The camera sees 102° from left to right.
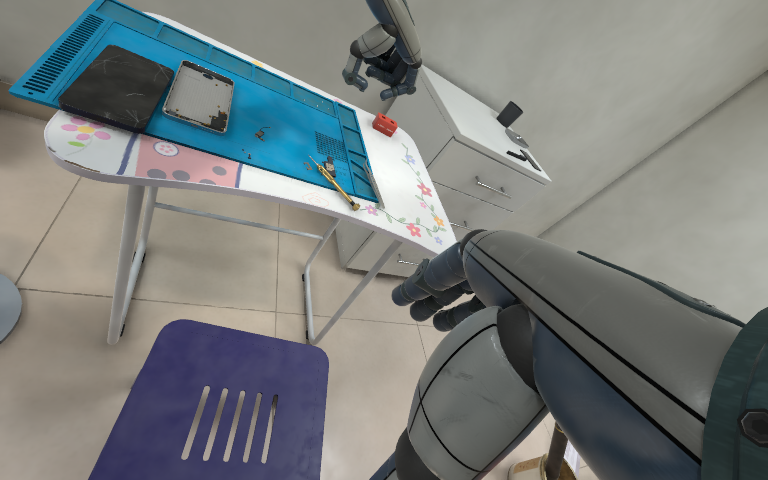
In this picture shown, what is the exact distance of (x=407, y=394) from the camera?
111.4cm

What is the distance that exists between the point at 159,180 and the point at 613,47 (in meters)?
1.58

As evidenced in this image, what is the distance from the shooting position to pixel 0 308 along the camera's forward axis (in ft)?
2.23

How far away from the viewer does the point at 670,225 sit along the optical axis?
5.431 ft

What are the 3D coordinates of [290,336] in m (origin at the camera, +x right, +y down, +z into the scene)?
(-0.300, 0.310, 1.011)

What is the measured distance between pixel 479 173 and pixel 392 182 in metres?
0.46

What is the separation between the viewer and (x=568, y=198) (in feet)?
6.45

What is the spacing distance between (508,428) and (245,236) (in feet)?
3.93

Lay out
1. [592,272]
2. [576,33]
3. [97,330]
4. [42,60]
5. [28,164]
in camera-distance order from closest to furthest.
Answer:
[592,272] → [42,60] → [97,330] → [28,164] → [576,33]

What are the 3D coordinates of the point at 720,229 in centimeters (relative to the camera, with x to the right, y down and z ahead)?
(160.3, -5.0, 149.9)

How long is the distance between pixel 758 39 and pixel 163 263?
8.016ft

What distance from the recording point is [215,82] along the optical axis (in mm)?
515

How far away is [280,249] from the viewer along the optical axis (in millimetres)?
1195

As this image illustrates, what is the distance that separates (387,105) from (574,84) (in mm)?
798

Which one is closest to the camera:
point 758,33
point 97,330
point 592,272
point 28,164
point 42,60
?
point 592,272

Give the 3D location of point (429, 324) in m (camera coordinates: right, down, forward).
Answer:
(0.200, 0.372, 1.386)

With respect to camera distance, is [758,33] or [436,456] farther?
[758,33]

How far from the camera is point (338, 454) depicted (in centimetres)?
88.0

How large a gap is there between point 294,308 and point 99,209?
642 mm

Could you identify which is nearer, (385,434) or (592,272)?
(592,272)

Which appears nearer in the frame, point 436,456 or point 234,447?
point 436,456

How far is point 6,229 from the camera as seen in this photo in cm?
78.2

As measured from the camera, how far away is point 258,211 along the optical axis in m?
1.25
